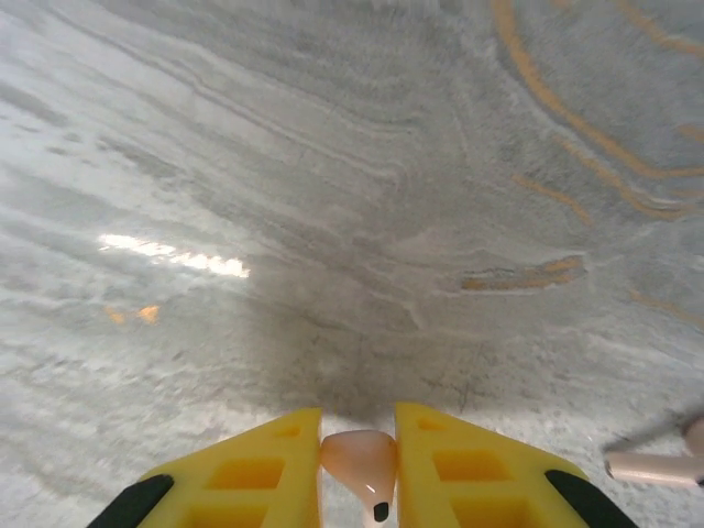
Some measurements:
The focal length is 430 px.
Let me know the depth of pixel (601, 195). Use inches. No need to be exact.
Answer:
Roughly 3 in
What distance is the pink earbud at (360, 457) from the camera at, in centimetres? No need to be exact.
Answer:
Roughly 9 cm
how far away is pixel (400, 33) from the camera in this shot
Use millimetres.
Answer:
Roughly 68 mm
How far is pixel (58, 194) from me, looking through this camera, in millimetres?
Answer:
Roughly 79 mm
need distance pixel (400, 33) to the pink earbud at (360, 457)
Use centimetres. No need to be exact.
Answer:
Roughly 8 cm
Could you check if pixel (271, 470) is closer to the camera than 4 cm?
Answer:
Nope
